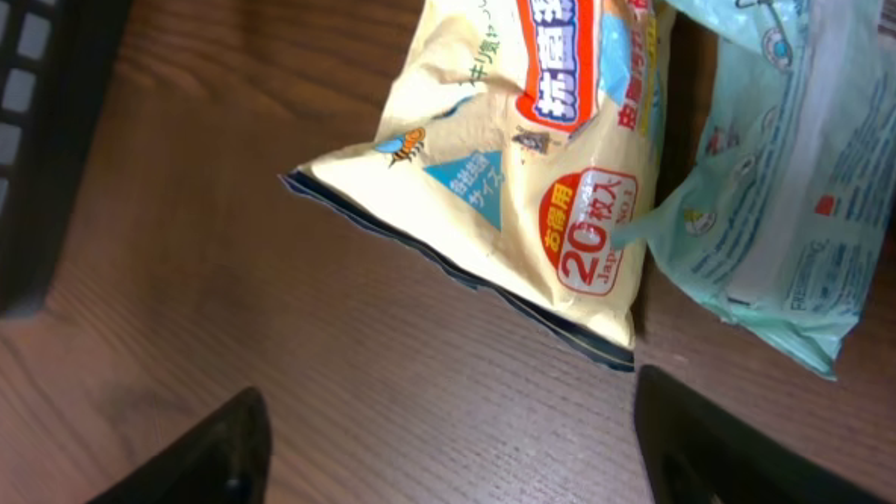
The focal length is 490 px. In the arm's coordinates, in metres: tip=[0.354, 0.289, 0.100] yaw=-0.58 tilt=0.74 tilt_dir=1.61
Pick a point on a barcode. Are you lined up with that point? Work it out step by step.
Barcode: pixel (893, 31)
Spot straight below the gripper: (568, 371)
Error right in the image: about 0.096 m
Error up in the image: about 0.094 m
Image right, in the arm's axes = (cos(yaw), sin(yaw)) = (cos(-0.58), sin(-0.58)) = (0.836, -0.548)
Image up, in the arm's axes = (-sin(yaw), cos(yaw)) = (0.548, 0.836)
Move = error right * image right + error up * image up = 0.096 * (0.836, -0.548) + 0.094 * (0.548, 0.836) = (0.132, 0.026) m
New position = tip + move = (0.354, 0.289) + (0.132, 0.026) = (0.486, 0.315) m
Length of the move = sqrt(0.132^2 + 0.026^2) = 0.135 m
Lined up (within 0.02 m)? 0.135 >= 0.02, so no
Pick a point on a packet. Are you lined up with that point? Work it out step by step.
Packet: pixel (763, 235)
Spot straight below the gripper: (568, 371)
Error right in the image: about 0.063 m
Error up in the image: about 0.041 m
Image right, in the arm's axes = (cos(yaw), sin(yaw)) = (cos(-0.58), sin(-0.58)) = (0.836, -0.548)
Image up, in the arm's axes = (-sin(yaw), cos(yaw)) = (0.548, 0.836)
Move = error right * image right + error up * image up = 0.063 * (0.836, -0.548) + 0.041 * (0.548, 0.836) = (0.075, 0.000) m
New position = tip + move = (0.354, 0.289) + (0.075, 0.000) = (0.429, 0.289) m
Length of the move = sqrt(0.075^2 + 0.000^2) = 0.075 m
Lined up (within 0.02 m)? 0.075 >= 0.02, so no
